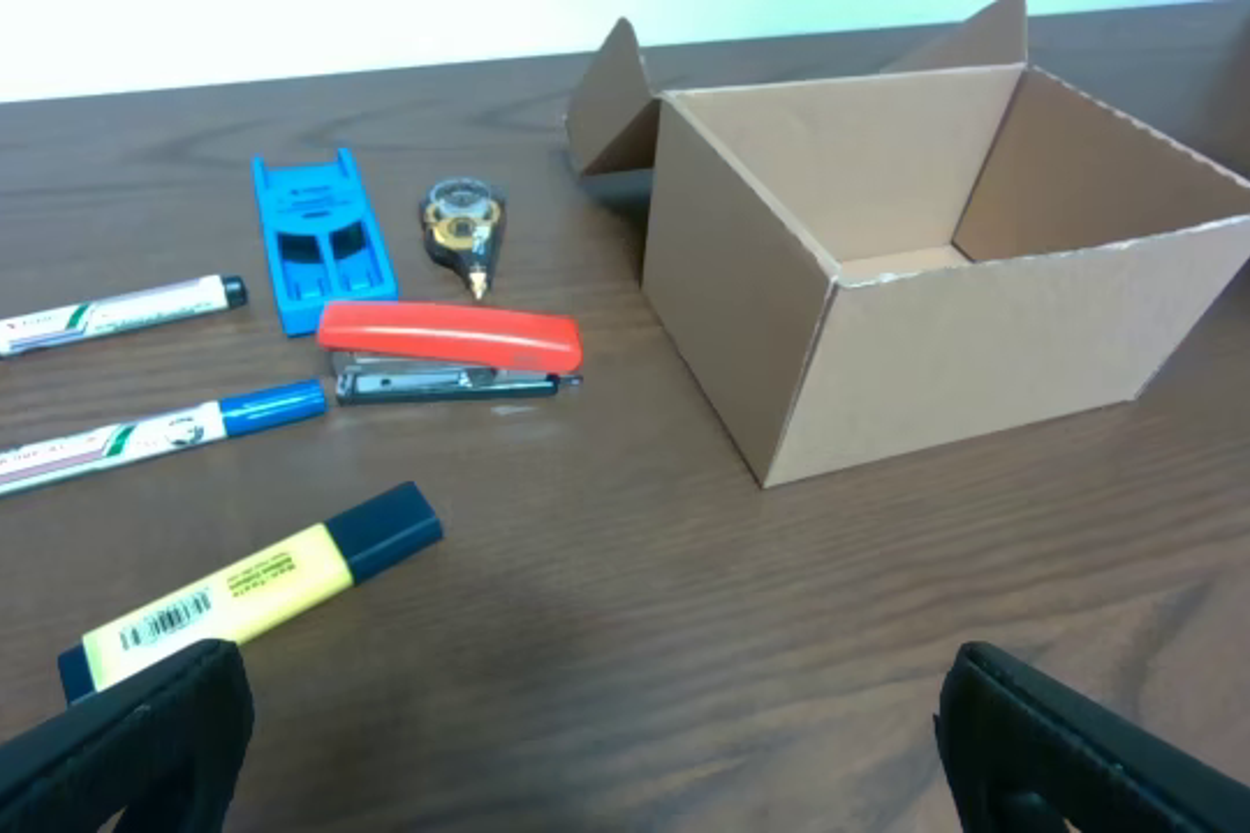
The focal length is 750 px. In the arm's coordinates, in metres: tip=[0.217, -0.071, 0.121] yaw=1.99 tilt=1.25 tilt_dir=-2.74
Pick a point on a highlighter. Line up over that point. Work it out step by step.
Highlighter: pixel (276, 581)
Spot straight below the gripper: below the image
Gap right in the image ~ -0.092 m
Gap up in the image ~ 0.087 m
Image right, in the arm's axes = (cos(yaw), sin(yaw)) = (cos(1.99), sin(1.99)) = (-0.407, 0.913)
Image up, in the arm's axes = (-sin(yaw), cos(yaw)) = (-0.913, -0.407)
Move = gap right * image right + gap up * image up = -0.092 * (-0.407, 0.913) + 0.087 * (-0.913, -0.407) = (-0.042, -0.119) m
Target = tip + move = (0.217, -0.071) + (-0.042, -0.119) = (0.175, -0.190) m
Distance to move = sqrt((-0.042)**2 + (-0.119)**2) = 0.126 m
Lined up to begin with (within 0.02 m)? 0.126 >= 0.02, so no
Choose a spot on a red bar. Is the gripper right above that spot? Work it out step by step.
Red bar: pixel (508, 338)
Spot straight below the gripper: below the image
Gap right in the image ~ -0.026 m
Gap up in the image ~ 0.191 m
Image right, in the arm's axes = (cos(yaw), sin(yaw)) = (cos(1.99), sin(1.99)) = (-0.407, 0.913)
Image up, in the arm's axes = (-sin(yaw), cos(yaw)) = (-0.913, -0.407)
Move = gap right * image right + gap up * image up = -0.026 * (-0.407, 0.913) + 0.191 * (-0.913, -0.407) = (-0.164, -0.101) m
Target = tip + move = (0.217, -0.071) + (-0.164, -0.101) = (0.053, -0.172) m
Distance to move = sqrt((-0.164)**2 + (-0.101)**2) = 0.193 m
Lined up (within 0.02 m)? 0.193 >= 0.02, so no
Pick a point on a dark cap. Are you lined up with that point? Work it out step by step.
Dark cap: pixel (385, 528)
Spot straight below the gripper: below the image
Gap right in the image ~ -0.061 m
Gap up in the image ~ 0.108 m
Image right, in the arm's axes = (cos(yaw), sin(yaw)) = (cos(1.99), sin(1.99)) = (-0.407, 0.913)
Image up, in the arm's axes = (-sin(yaw), cos(yaw)) = (-0.913, -0.407)
Move = gap right * image right + gap up * image up = -0.061 * (-0.407, 0.913) + 0.108 * (-0.913, -0.407) = (-0.074, -0.100) m
Target = tip + move = (0.217, -0.071) + (-0.074, -0.100) = (0.143, -0.171) m
Distance to move = sqrt((-0.074)**2 + (-0.100)**2) = 0.124 m
Lined up (within 0.02 m)? 0.124 >= 0.02, so no
